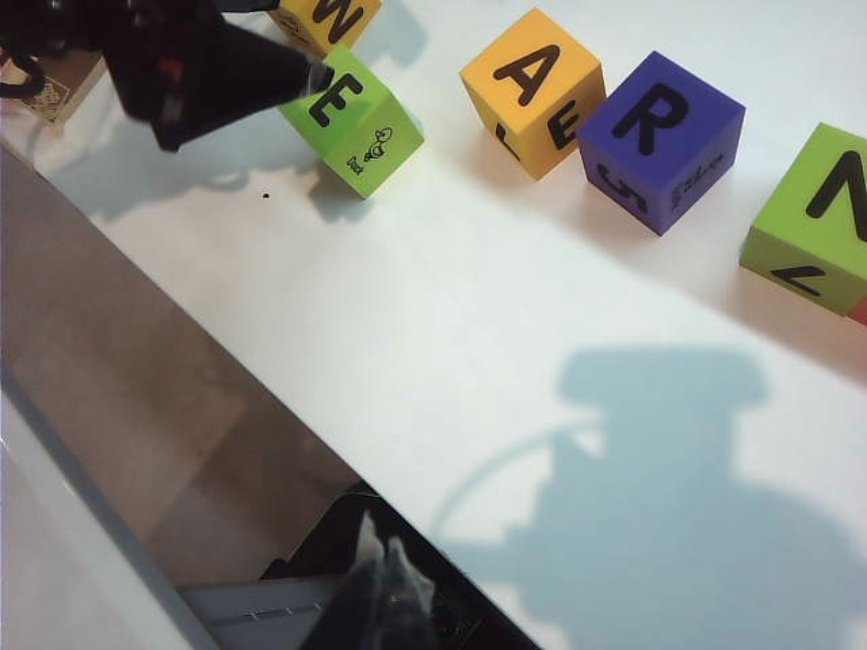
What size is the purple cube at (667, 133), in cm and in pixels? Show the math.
Physical size ~ 6.7 cm
Edge pixels: (608, 195), (712, 87)
Size in pixels = sqrt((712 - 608)**2 + (195 - 87)**2) = 150 px
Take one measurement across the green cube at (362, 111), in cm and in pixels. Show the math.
Physical size ~ 4.9 cm
Edge pixels: (320, 154), (386, 88)
Size in pixels = sqrt((386 - 320)**2 + (154 - 88)**2) = 93 px
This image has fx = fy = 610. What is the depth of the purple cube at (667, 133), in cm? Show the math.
Distance = focal length * physical size / size in pixels = 610 * 6.7 / 150 = 27.2 cm
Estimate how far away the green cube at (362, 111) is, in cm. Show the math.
Distance = focal length * physical size / size in pixels = 610 * 4.9 / 93 = 32.1 cm
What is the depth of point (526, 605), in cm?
29.1
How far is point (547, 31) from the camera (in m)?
0.299
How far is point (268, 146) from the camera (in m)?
0.409
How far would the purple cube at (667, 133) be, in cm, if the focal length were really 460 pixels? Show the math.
Distance = focal length * physical size / size in pixels = 460 * 6.7 / 150 = 20.5 cm
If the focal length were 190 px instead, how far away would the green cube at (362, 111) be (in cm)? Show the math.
Distance = focal length * physical size / size in pixels = 190 * 4.9 / 93 = 10.0 cm
